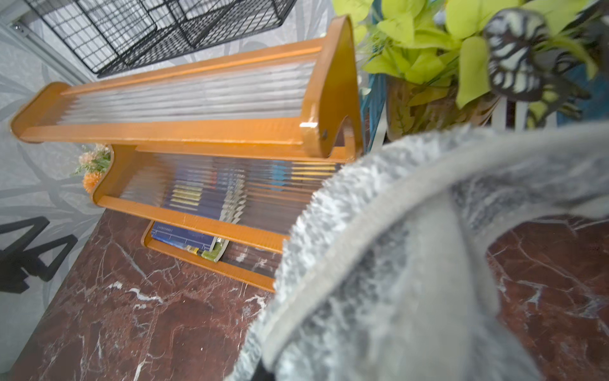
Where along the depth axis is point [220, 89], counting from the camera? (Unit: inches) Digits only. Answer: 7.8
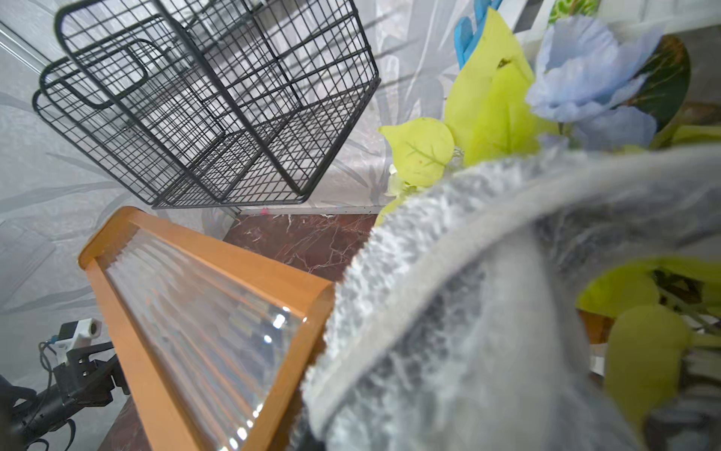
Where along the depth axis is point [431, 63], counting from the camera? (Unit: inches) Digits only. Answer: 12.0
